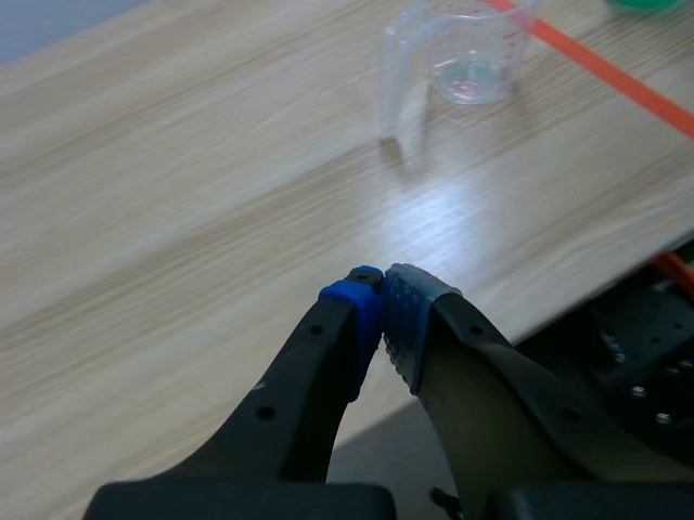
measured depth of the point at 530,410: 0.067 meters
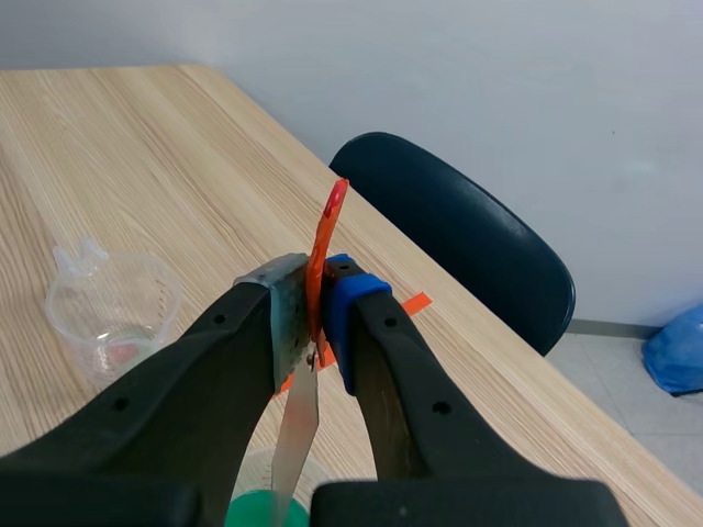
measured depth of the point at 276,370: 0.108 meters
